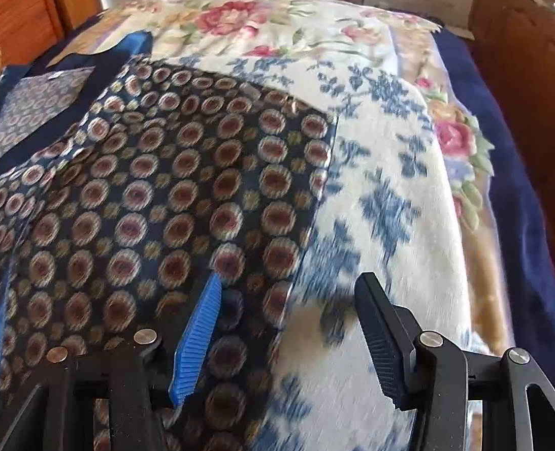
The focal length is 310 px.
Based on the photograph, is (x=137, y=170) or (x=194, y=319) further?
(x=137, y=170)

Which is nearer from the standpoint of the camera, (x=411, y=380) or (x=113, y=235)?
(x=411, y=380)

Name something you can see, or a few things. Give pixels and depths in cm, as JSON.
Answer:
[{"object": "blue-and-white blanket", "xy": [387, 175], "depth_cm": 15.9}]

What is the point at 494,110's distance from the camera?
2.030 ft

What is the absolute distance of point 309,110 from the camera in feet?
0.585

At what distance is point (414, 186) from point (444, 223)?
0.027 m

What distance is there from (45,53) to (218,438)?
126.4 centimetres

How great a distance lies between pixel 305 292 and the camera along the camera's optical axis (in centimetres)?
12.8

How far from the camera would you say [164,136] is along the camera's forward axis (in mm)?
167

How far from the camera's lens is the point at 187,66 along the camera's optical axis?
0.210 m

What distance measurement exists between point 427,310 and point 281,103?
0.464ft

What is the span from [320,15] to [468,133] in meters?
0.665

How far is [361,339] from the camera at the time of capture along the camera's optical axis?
0.116 metres

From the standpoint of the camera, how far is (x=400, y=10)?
1.420m

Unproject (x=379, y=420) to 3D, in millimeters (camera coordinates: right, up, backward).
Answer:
(38, -75, -98)

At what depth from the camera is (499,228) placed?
17.03 inches

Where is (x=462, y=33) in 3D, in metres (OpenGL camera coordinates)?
(1.106, 1.120, -1.352)

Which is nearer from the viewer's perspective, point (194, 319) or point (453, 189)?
point (194, 319)
